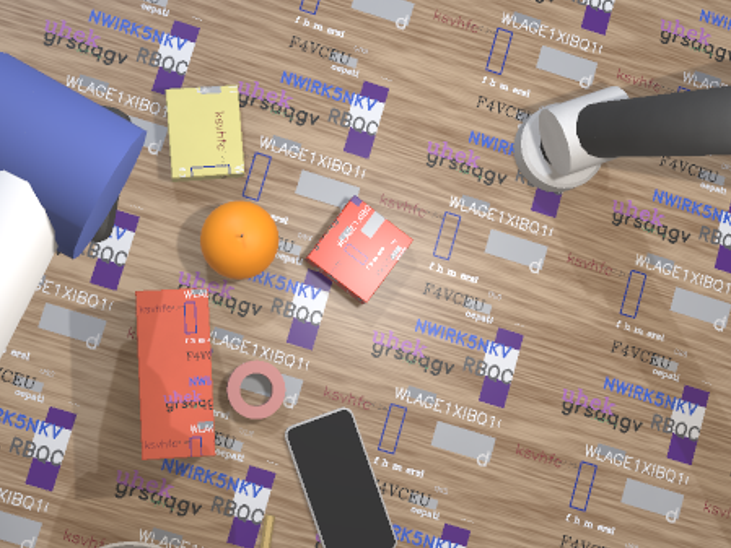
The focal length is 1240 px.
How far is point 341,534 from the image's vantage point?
1.204 meters

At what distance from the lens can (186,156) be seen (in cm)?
119.1

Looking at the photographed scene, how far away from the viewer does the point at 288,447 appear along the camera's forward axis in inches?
47.41

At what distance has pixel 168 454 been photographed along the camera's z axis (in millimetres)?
1096

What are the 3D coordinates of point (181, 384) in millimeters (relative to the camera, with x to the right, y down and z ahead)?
(-164, 99, 1103)

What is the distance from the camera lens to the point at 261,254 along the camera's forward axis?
115.9 cm

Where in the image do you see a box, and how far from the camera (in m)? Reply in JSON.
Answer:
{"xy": [175, 373], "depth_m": 1.103}

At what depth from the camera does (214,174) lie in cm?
119.4

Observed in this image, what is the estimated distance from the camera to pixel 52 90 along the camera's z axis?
83.1cm

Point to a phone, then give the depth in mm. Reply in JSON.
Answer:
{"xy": [341, 488], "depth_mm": 1208}

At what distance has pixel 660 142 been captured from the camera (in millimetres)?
982
